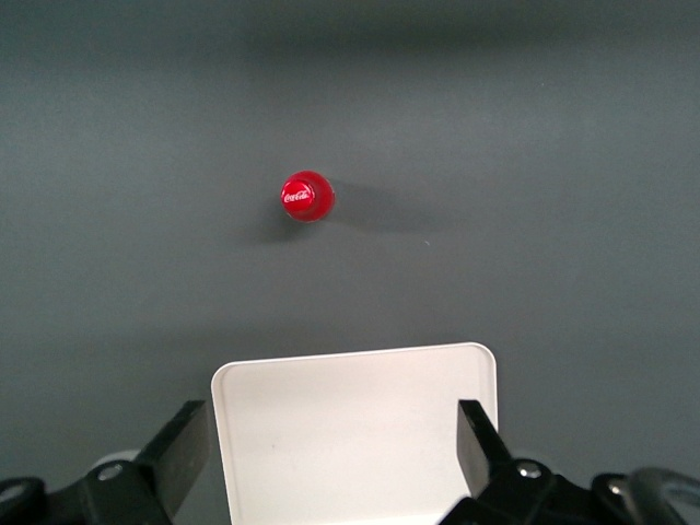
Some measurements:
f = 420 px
1. The tray located at <356, 438> — depth (mm)? Digits only.
573
2. how far apart the spot at pixel <118, 295> and the tray located at <356, 438>
Answer in mm. Digits only.
366
3. Camera distance of the spot at pixel <352, 356> (mm)? Digits only.
558
4. closer one? the spot at pixel <326, 232> / the spot at pixel <129, 464>
spot at pixel <129, 464>
